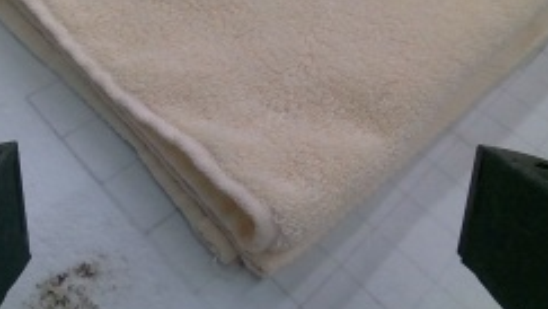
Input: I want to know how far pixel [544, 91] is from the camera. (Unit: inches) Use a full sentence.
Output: In camera coordinates, pixel [544, 91] has a depth of 9.1 inches.
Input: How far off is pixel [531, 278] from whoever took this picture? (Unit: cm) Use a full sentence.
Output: The range from the camera to pixel [531, 278] is 8.8 centimeters.
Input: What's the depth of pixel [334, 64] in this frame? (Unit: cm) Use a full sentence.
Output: The depth of pixel [334, 64] is 17.5 centimeters.
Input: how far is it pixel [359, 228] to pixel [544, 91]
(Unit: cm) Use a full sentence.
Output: Measured point to point, pixel [359, 228] and pixel [544, 91] are 11.9 centimeters apart.
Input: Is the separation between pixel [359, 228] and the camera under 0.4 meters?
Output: Yes
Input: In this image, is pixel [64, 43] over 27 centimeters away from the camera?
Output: No
